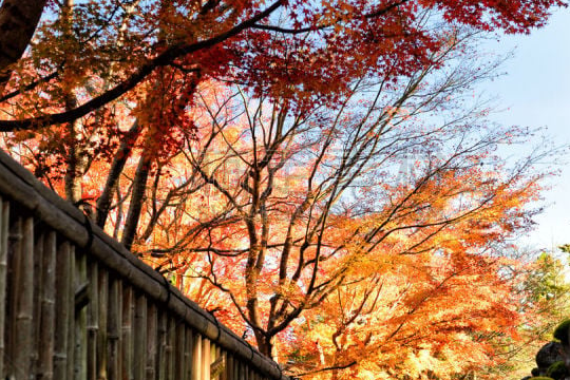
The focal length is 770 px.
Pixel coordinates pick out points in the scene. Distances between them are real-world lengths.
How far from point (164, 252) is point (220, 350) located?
615cm

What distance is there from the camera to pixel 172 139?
10995mm

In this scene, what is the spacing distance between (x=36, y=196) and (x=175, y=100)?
7427 mm

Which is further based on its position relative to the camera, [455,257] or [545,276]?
[545,276]

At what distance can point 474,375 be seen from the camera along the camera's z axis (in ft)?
122

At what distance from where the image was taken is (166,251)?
1261cm

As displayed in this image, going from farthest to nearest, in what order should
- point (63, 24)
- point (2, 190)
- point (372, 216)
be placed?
point (372, 216) > point (63, 24) > point (2, 190)

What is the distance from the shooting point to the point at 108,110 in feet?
40.7

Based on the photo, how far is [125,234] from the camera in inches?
433

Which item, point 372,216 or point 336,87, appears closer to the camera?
point 336,87

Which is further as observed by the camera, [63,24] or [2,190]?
[63,24]

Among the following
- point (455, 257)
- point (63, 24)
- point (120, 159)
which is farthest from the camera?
point (455, 257)

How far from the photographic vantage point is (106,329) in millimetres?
4224

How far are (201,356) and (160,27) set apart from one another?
372 cm

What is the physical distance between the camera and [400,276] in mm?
19522

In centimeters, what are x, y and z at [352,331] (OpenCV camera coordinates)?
(165, 349, 1881)

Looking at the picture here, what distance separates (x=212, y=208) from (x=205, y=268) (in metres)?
1.55

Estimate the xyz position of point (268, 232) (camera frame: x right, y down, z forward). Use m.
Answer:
(-0.32, 0.85, 15.27)

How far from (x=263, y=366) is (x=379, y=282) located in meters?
11.1

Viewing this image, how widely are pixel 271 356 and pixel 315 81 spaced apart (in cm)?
747

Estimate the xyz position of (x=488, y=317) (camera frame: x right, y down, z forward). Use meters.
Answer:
(5.58, 3.50, 20.88)

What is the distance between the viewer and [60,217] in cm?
363

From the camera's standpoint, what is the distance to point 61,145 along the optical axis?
947 cm
